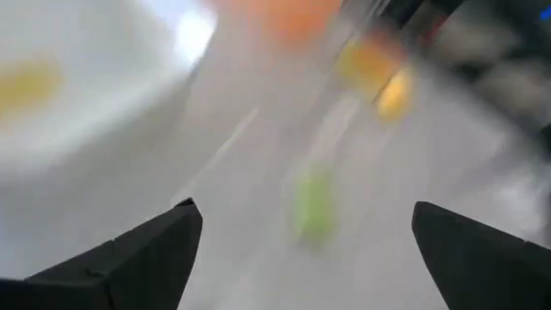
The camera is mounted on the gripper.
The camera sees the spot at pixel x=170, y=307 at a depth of 84 mm.
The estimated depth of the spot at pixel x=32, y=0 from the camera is 279 mm.
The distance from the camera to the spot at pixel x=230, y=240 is 250 mm.
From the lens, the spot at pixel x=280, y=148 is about 319 mm away.
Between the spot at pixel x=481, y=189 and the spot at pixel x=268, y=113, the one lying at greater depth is the spot at pixel x=481, y=189.
